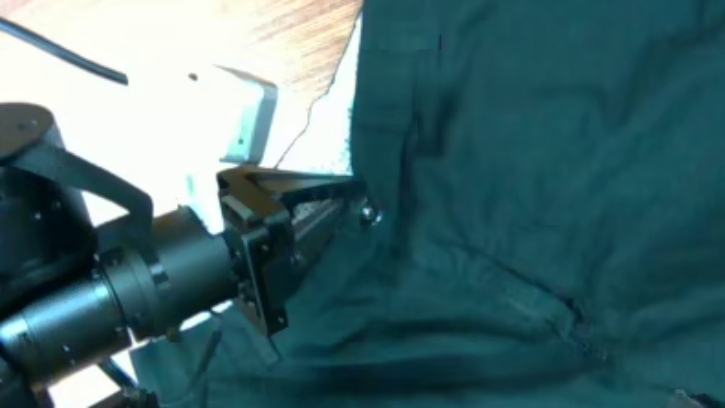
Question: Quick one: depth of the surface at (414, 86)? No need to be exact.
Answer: 373 mm

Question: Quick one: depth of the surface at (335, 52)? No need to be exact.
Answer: 405 mm

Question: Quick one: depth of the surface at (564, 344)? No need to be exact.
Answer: 322 mm

